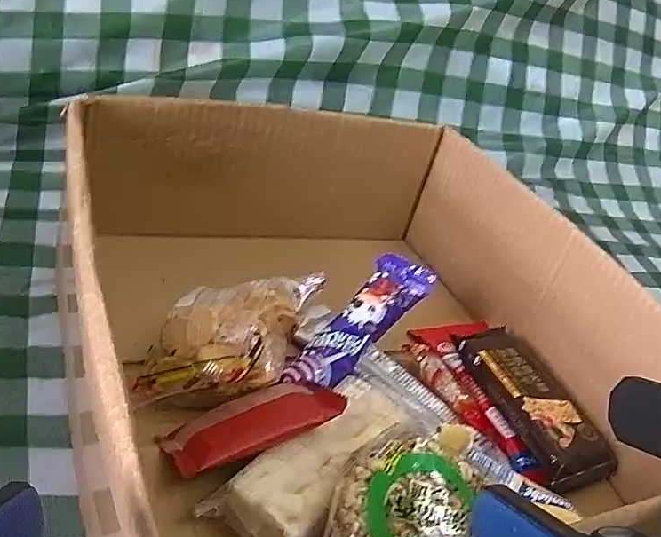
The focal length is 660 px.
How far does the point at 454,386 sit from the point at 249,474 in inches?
5.63

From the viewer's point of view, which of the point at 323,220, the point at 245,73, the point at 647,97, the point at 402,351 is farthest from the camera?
the point at 647,97

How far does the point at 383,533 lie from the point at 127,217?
28.3cm

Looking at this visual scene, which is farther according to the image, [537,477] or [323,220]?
[323,220]

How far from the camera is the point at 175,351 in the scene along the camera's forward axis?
1.007ft

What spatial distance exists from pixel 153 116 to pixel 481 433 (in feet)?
0.915

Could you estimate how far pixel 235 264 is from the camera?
454mm

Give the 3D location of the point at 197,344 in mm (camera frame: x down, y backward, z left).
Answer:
(35, -301, 61)

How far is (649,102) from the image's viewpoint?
0.871 m

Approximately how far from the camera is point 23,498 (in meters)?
0.112

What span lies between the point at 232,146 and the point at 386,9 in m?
0.328

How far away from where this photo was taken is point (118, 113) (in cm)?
39.7

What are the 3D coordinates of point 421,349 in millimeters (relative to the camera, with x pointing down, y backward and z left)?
(48, -396, -55)

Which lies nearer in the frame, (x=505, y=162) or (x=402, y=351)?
(x=402, y=351)

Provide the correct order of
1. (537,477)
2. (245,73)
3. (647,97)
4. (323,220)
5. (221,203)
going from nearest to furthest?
(537,477)
(221,203)
(323,220)
(245,73)
(647,97)

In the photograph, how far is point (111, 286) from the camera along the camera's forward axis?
395mm

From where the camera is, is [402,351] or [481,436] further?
[402,351]

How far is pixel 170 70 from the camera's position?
23.89 inches

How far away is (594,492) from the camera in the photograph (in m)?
0.340

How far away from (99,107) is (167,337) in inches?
6.64

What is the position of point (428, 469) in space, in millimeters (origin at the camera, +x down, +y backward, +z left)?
(83, -266, -42)

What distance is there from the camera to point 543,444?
1.087 feet

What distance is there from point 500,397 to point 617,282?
3.78 inches
